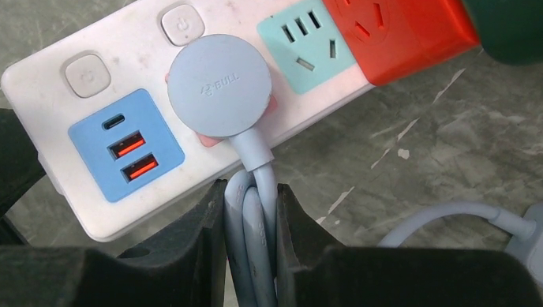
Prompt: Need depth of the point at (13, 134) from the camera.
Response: 16.8 cm.

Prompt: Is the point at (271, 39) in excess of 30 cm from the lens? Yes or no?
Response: No.

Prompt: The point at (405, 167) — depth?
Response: 21.6 cm.

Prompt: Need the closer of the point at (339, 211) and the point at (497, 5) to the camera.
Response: The point at (497, 5).

